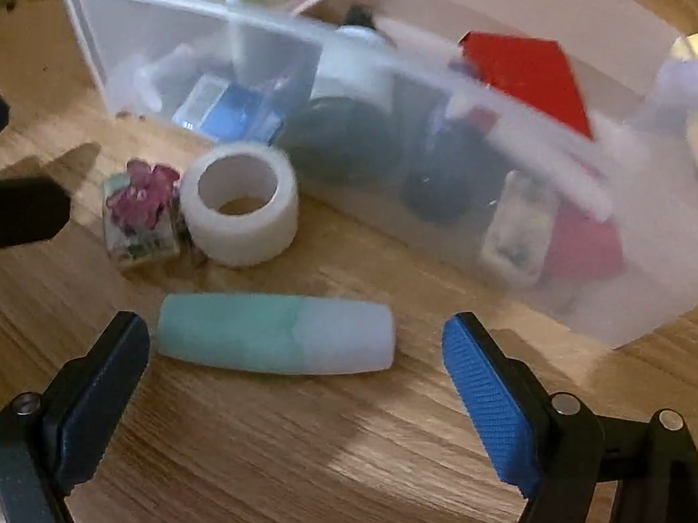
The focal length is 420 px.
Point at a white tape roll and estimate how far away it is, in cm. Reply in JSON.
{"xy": [235, 171], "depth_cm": 14.5}
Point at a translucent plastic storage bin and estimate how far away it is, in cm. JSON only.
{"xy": [611, 232], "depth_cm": 8.5}
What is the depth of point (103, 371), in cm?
8.4
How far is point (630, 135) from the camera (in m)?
0.178
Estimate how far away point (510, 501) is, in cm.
9.3
